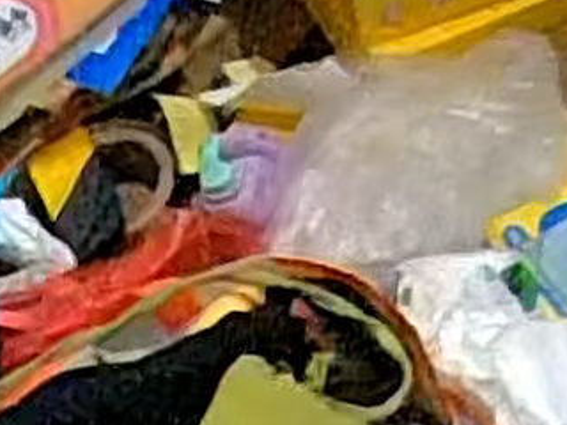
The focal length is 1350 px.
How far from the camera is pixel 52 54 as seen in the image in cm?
114.7

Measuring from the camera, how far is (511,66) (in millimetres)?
999

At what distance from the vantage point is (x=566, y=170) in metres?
0.985

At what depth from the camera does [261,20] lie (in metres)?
1.239

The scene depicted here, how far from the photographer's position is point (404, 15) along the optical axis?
1.072m

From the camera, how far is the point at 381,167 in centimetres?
95.7

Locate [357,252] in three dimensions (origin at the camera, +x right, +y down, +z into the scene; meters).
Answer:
(0.051, 0.028, 0.933)

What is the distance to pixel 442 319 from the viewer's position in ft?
2.855

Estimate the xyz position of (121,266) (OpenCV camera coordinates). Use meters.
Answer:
(-0.115, 0.039, 0.968)

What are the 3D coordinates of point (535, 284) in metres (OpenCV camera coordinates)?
(0.170, 0.048, 0.901)

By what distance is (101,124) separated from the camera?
109.9 cm

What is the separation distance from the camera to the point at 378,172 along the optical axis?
954mm

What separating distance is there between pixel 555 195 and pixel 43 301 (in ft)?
1.233
